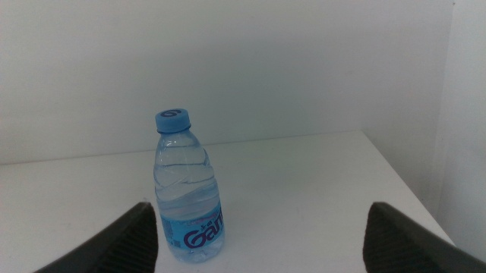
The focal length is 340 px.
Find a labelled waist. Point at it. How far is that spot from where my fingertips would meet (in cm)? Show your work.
Where the fingertips would meet: pixel (259, 230), depth ≈ 11.9 cm
Labelled waist: pixel (190, 227), depth ≈ 34.6 cm
Forward = object depth - fingertip depth = 34.6 - 11.9 = 22.7 cm
Right of the fingertips ≈ -5.6 cm
Down from the fingertips ≈ 5.8 cm
Total distance = √(forward² + right² + down²) = √(22.7² + (-5.6)² + 5.8²) = 24.1 cm
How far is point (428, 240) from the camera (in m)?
0.089
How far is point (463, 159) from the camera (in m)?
0.569
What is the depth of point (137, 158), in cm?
64.8
